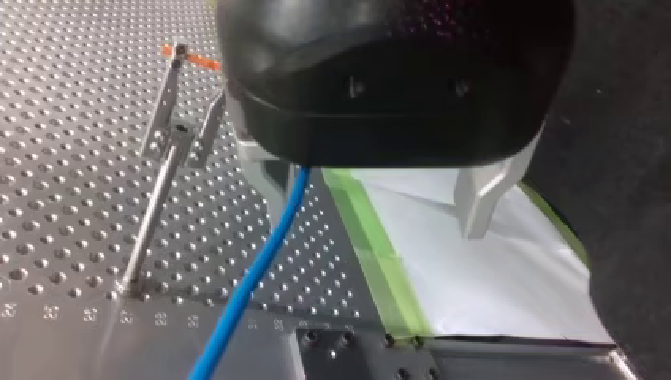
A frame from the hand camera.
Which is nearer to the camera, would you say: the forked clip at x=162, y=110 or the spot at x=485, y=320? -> The forked clip at x=162, y=110.
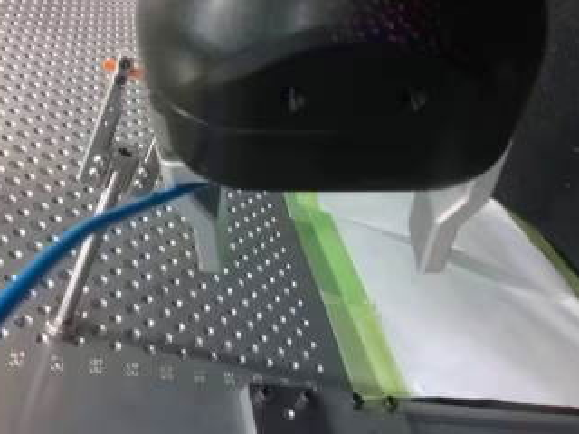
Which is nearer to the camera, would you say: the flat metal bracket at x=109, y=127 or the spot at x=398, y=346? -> The flat metal bracket at x=109, y=127.
